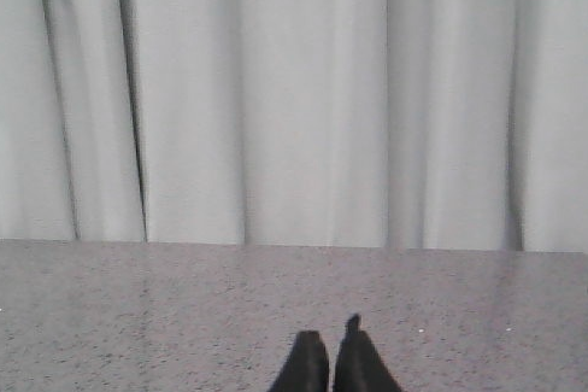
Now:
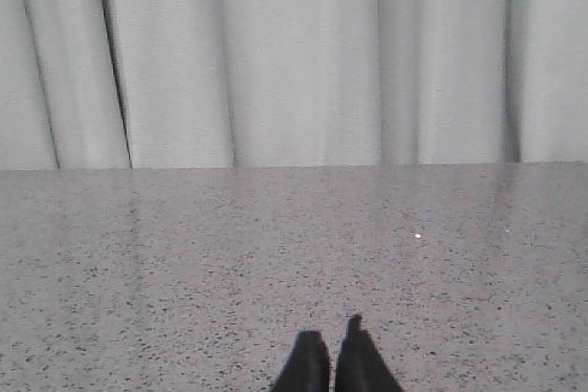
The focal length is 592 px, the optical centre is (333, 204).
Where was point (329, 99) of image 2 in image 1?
[340, 184]
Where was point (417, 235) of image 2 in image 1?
[420, 330]
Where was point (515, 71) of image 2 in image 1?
[518, 163]
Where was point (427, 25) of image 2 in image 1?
[435, 119]
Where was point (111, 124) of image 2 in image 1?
[131, 200]
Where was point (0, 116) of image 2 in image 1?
[26, 188]
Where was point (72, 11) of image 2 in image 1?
[103, 95]
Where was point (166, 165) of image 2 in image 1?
[180, 240]
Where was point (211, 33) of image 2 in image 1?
[231, 118]
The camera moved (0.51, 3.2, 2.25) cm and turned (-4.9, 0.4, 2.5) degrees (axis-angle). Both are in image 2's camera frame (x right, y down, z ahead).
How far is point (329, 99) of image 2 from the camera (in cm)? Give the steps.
In image 1: (340, 184)
Lens distortion: small
Corrected for the turn = (340, 184) rotated by (4.9, -0.4, -2.5) degrees = (334, 133)
Disparity in y = 133 - 99 = 34 px
Pixels from centre = 133 - 204 = -71 px
Depth = (focal length · move down - pixels from centre · move ahead) / disparity = (592 · 3.2 - (-71) · 2.25) / 34 = (1894.4 - (-159.75)) / 34 = 2054.15 / 34 = 60.4 cm
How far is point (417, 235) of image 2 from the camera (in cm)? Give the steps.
In image 1: (420, 330)
Lens distortion: small
Corrected for the turn = (420, 330) rotated by (4.9, -0.4, -2.5) degrees = (419, 274)
Disparity in y = 274 - 235 = 39 px
Pixels from centre = 274 - 204 = 70 px
Depth = (focal length · move down - pixels from centre · move ahead) / disparity = (592 · 3.2 - 70 · 2.25) / 39 = (1894.4 - 157.5) / 39 = 1736.9 / 39 = 44.5 cm
